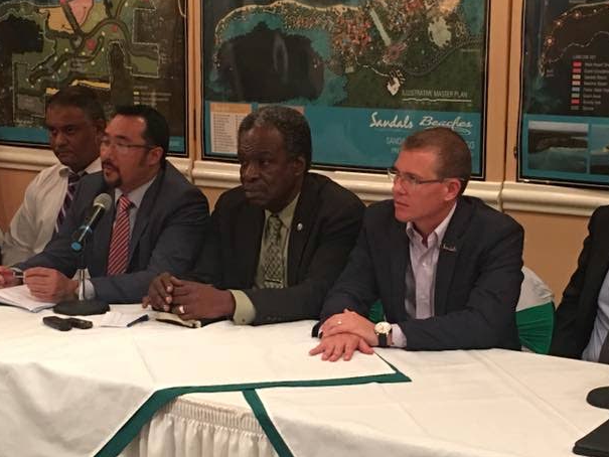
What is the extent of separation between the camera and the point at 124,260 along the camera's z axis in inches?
157

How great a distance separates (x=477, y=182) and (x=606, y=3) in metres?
0.81

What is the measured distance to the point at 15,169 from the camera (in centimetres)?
587

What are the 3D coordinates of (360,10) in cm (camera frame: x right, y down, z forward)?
(23, -87, 465)

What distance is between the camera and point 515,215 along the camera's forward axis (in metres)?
4.39

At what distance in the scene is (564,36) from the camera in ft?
13.7

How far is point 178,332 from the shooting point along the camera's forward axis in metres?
3.20

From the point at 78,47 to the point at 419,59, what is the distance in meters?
1.82

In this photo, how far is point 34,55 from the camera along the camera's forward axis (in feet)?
18.7

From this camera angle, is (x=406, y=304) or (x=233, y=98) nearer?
(x=406, y=304)

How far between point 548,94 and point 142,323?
1.81 metres

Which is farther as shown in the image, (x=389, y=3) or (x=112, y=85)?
(x=112, y=85)

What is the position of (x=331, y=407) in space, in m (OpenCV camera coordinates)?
(0.06, 0.39, 2.49)

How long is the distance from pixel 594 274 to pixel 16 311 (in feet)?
5.84

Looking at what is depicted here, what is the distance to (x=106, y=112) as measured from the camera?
5.42 meters

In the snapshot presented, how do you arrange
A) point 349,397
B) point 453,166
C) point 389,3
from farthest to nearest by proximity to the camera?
point 389,3 > point 453,166 > point 349,397

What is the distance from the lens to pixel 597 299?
361 centimetres

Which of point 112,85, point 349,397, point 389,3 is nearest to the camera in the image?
point 349,397

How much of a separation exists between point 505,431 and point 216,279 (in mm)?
1834

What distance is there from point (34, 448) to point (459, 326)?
3.66 feet

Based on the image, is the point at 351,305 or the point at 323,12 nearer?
the point at 351,305

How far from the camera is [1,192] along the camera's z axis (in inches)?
234

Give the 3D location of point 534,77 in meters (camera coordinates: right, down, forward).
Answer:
(0.85, -0.56, 4.26)
